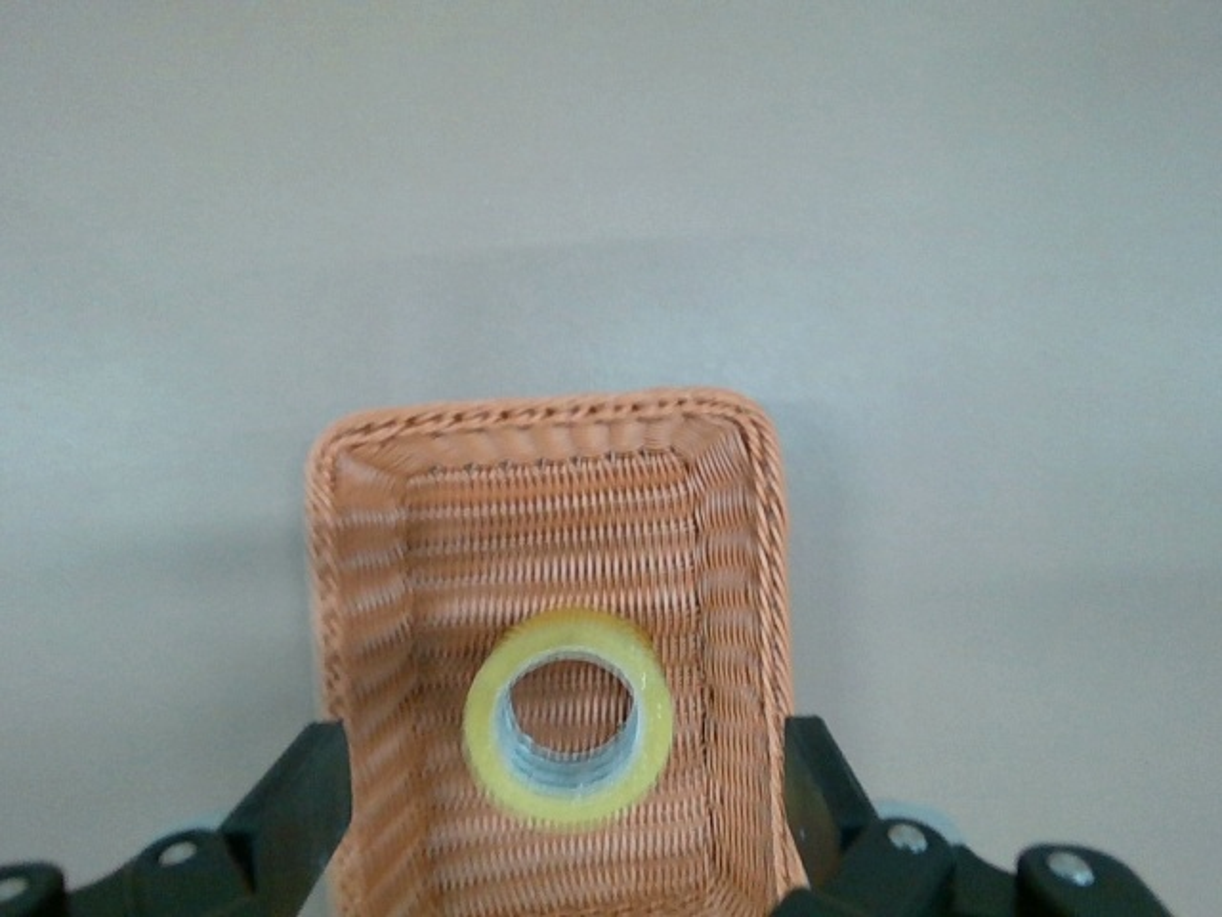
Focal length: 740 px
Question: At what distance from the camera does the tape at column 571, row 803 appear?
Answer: 40 centimeters from the camera.

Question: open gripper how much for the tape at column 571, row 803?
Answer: I'd put it at 12 centimeters.

